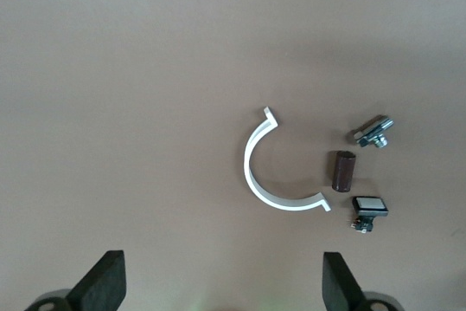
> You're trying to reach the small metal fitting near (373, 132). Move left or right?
For the small metal fitting near (373, 132), it's right.
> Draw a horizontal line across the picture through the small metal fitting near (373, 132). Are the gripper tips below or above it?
In the picture, the gripper tips are below the small metal fitting near (373, 132).
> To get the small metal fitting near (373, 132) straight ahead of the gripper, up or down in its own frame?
Move the gripper up.
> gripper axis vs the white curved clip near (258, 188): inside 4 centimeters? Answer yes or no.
no
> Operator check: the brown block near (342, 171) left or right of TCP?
My answer: right.
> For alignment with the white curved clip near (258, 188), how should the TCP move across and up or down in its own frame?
You'd move 3.1 centimeters to the right and 4.3 centimeters down.
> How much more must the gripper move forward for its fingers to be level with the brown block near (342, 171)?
35.7 centimeters ahead.
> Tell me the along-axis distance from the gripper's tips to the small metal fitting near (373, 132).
Approximately 34.5 centimeters.
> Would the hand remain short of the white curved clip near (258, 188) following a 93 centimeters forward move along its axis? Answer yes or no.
no
